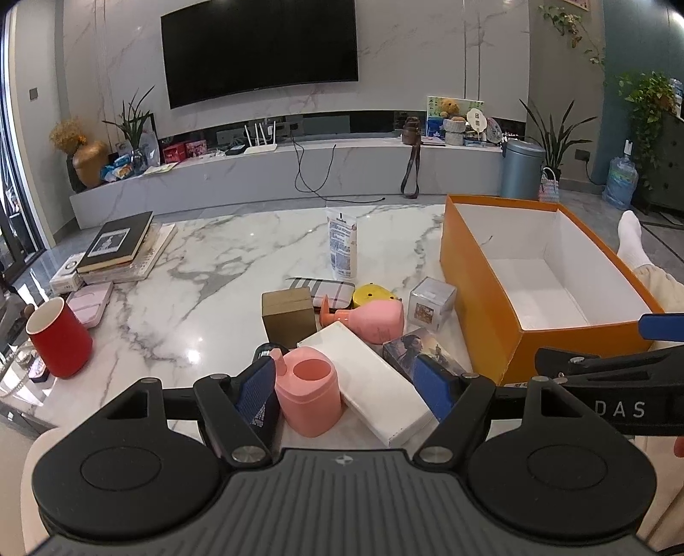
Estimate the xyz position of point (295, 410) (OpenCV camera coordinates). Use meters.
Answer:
(-0.041, 0.108, 0.257)

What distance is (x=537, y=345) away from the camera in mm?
227

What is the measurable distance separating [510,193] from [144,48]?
2.520m

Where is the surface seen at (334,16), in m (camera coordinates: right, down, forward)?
(-0.049, -1.498, 1.315)

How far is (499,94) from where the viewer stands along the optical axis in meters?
1.641

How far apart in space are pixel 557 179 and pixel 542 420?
226.3 cm

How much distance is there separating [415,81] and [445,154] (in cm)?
51.2

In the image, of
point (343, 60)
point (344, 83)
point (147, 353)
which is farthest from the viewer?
point (344, 83)

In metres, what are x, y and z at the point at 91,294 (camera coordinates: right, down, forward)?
(-0.467, 0.018, 0.455)

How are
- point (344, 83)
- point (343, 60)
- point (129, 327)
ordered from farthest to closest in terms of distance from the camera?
1. point (344, 83)
2. point (343, 60)
3. point (129, 327)

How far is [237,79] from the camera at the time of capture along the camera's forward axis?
1.529 metres

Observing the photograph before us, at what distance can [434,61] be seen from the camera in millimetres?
1539

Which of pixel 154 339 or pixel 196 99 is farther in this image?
pixel 196 99

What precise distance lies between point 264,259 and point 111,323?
11.44 inches

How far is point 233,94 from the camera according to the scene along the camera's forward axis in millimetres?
1592

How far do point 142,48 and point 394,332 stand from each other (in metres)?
2.334

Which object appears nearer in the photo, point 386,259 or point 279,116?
point 386,259

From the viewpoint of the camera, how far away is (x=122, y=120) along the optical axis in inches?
63.98

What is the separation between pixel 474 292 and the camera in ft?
1.087

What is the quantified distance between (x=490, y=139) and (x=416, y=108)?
518 mm

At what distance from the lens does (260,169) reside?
1730mm

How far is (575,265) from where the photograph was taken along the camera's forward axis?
399 millimetres

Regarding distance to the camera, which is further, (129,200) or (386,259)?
(129,200)
